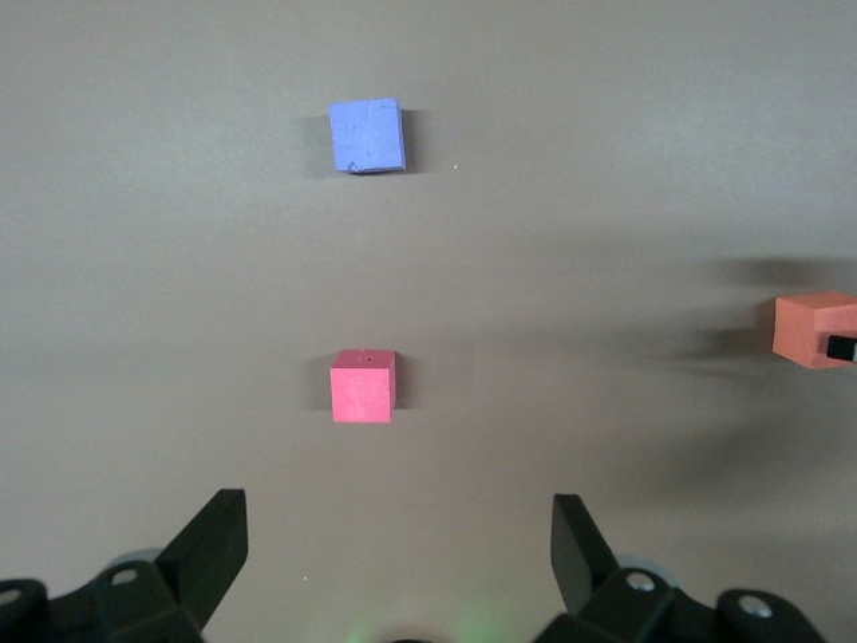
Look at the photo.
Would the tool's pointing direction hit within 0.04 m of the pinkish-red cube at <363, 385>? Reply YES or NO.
NO

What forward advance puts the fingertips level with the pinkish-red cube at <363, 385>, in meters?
0.360

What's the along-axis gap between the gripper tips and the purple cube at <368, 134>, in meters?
0.320

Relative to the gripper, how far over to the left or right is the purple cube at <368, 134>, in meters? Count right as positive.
-0.047

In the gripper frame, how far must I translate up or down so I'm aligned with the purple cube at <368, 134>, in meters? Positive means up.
0.208

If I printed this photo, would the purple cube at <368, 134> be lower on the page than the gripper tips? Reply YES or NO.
NO

